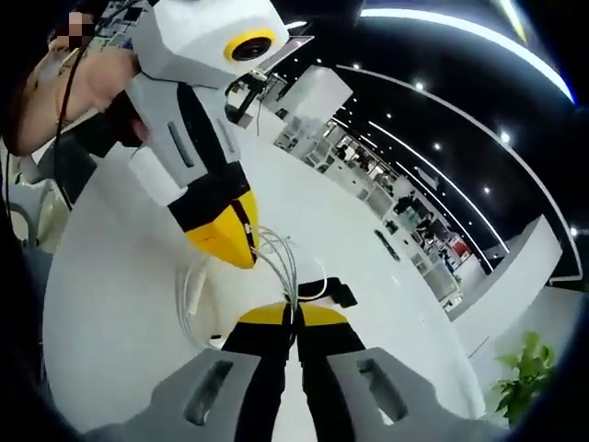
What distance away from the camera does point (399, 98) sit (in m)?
2.95

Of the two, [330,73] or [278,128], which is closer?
[278,128]

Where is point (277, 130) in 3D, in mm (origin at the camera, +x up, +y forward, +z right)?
(1001, 2011, -169)

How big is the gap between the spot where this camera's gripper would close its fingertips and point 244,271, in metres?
0.07

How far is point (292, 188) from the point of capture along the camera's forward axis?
0.44 meters

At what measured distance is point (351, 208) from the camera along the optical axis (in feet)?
2.46

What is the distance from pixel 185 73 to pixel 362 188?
279.1 centimetres

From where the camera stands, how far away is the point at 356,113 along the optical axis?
15.062ft

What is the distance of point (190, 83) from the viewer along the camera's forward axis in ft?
0.27

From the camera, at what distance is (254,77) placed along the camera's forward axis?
0.52 m

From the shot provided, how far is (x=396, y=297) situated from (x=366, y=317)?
0.20 meters

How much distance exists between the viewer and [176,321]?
0.10m

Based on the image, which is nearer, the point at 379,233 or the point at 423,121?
the point at 379,233

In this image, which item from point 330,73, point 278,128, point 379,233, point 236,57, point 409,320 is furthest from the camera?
point 330,73

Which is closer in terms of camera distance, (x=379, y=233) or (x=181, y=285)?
(x=181, y=285)

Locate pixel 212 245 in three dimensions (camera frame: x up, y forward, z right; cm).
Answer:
(-1.4, 10.4, -4.6)

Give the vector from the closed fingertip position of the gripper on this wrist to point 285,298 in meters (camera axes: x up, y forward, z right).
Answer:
(-0.021, 0.051, -0.018)

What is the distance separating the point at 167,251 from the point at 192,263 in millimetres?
23

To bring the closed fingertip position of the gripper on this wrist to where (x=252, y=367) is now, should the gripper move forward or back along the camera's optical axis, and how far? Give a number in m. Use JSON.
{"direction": "back", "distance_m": 0.077}

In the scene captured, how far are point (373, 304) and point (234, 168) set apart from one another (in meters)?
0.30

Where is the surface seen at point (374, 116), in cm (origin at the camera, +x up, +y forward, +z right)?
(273.4, 430.6, 214.9)

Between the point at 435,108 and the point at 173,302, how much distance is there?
154.76 inches

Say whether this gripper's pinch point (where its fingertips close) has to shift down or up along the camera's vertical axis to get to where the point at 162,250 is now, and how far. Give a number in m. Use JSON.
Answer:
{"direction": "up", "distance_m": 0.031}

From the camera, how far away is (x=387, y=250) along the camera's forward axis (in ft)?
2.23

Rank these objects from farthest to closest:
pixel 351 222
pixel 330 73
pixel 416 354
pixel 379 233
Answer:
pixel 330 73
pixel 379 233
pixel 351 222
pixel 416 354

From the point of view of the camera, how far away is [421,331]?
35.2cm

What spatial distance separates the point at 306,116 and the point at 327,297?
4.54 meters
